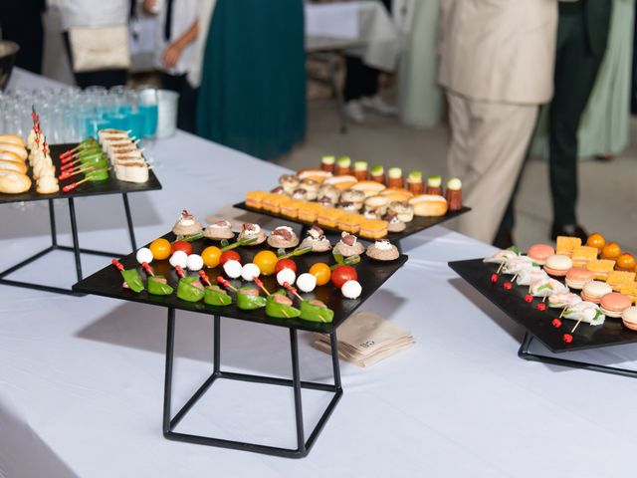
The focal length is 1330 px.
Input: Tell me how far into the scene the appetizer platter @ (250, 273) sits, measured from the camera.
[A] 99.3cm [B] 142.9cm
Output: [B]
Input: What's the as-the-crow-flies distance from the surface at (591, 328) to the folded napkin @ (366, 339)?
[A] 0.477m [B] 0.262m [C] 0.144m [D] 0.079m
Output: [B]
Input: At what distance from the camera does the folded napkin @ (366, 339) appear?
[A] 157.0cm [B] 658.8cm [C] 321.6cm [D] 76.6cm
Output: [A]
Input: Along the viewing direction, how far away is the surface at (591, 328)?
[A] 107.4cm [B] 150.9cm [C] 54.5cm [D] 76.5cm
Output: [B]
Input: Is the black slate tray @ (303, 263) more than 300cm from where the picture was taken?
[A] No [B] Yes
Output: [A]
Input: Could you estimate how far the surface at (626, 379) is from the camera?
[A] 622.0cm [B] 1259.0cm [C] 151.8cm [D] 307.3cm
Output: [C]
